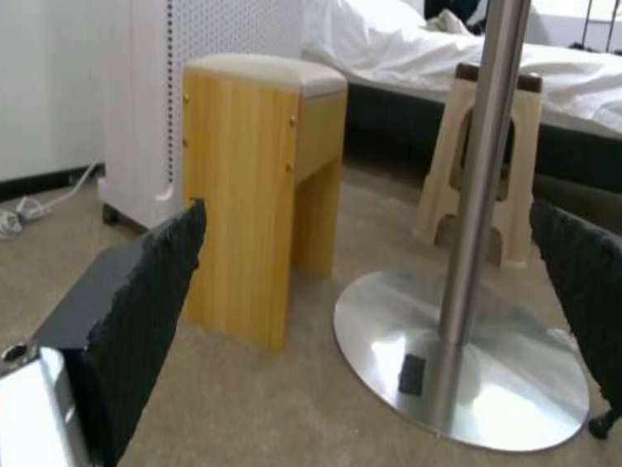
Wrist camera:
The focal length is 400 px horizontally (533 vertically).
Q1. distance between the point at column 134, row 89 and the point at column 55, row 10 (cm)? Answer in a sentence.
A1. Measured in 3D, the distance from the point at column 134, row 89 to the point at column 55, row 10 is 52.8 centimetres.

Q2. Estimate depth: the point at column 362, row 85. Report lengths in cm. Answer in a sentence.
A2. The range from the camera to the point at column 362, row 85 is 215.2 centimetres.

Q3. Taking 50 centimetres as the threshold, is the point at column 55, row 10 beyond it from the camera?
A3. Yep.

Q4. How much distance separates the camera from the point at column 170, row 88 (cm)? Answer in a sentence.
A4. Along the camera's viewing axis, the point at column 170, row 88 is 100.2 centimetres out.

